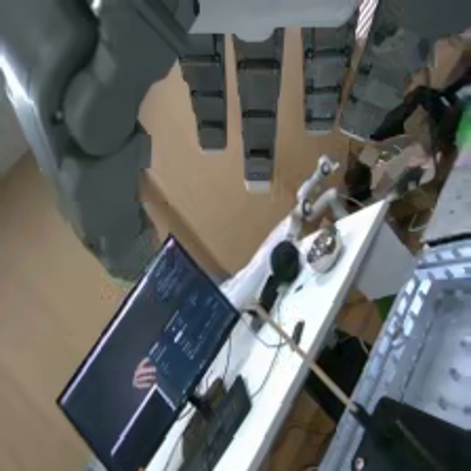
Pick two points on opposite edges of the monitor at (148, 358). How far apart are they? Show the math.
Physical size: about 33.4 cm
Edge pixels: (106, 330), (195, 390)
Apparent size = sqrt((195 - 106)^2 + (390 - 330)^2) = 107 px
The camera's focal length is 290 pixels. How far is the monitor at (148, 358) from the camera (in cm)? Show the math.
Distance = focal length * physical size / apparent size = 290 * 33.4 / 107 = 90.5 cm
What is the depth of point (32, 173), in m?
2.525
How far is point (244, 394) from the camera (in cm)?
77.9
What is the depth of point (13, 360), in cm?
232.6
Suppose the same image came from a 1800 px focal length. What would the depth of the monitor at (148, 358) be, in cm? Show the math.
Distance = focal length * physical size / apparent size = 1800 * 33.4 / 107 = 561.9 cm
